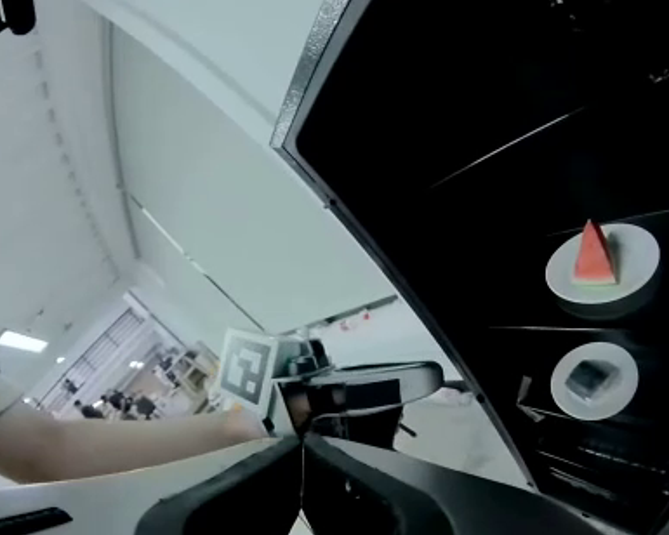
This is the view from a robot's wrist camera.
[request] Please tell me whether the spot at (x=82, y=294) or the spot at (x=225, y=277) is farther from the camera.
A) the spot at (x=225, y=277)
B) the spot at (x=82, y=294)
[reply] B
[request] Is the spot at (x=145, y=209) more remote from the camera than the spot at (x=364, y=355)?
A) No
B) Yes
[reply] B
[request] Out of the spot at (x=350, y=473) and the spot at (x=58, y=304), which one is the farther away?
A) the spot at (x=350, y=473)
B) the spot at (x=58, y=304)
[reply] B
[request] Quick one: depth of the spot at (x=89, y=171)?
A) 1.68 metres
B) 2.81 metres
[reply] A
